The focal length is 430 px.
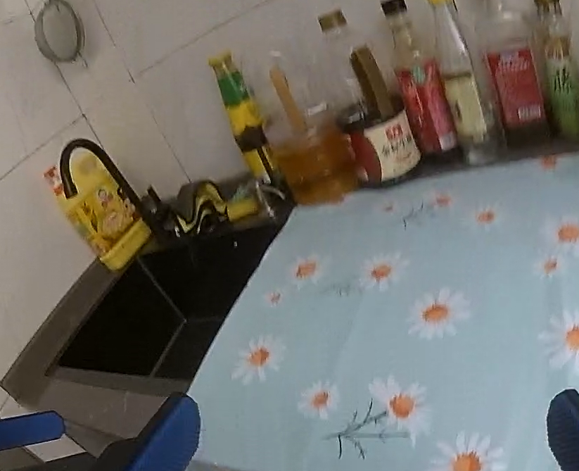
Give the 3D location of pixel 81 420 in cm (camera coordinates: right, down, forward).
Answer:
(-30.0, 24.1, 51.0)

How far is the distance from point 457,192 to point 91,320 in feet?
2.272

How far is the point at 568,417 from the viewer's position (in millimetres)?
84

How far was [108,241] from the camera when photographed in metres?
0.867

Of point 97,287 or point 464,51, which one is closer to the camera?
point 464,51

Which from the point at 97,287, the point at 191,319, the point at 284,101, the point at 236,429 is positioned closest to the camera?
the point at 236,429

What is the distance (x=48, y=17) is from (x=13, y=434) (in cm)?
86.1

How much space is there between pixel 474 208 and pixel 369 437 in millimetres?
302

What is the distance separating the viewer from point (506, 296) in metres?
0.344

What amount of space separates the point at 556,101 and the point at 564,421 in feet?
1.772

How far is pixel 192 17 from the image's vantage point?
67.5 cm

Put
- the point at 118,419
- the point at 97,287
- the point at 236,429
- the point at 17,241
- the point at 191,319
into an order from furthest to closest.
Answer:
the point at 191,319 → the point at 97,287 → the point at 17,241 → the point at 118,419 → the point at 236,429

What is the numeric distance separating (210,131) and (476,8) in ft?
1.708

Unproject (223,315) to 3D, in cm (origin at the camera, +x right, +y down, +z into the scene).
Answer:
(-14.1, 16.3, 89.2)

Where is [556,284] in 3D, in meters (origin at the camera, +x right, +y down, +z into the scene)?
(0.232, 0.039, 0.325)

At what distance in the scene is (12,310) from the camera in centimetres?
71.6

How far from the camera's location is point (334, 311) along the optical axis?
44.4cm

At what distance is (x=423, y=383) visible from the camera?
0.316m

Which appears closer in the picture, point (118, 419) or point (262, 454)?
point (262, 454)

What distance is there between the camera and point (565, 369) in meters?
0.258

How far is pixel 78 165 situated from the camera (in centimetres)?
84.4

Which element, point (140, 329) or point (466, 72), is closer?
point (466, 72)

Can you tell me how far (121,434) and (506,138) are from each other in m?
0.632
